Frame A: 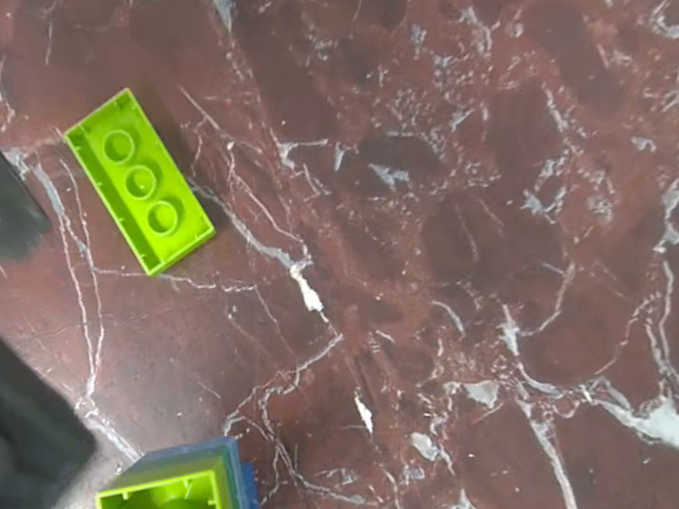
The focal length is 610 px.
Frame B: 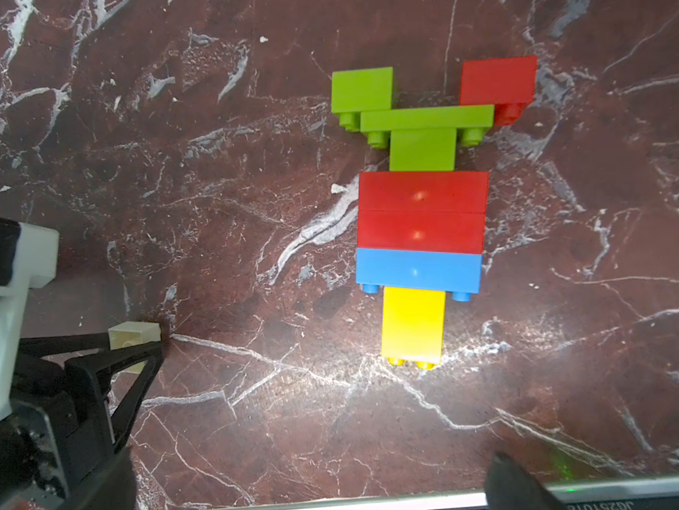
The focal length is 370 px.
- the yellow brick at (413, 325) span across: 3cm
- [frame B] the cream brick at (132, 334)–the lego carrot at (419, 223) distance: 22cm
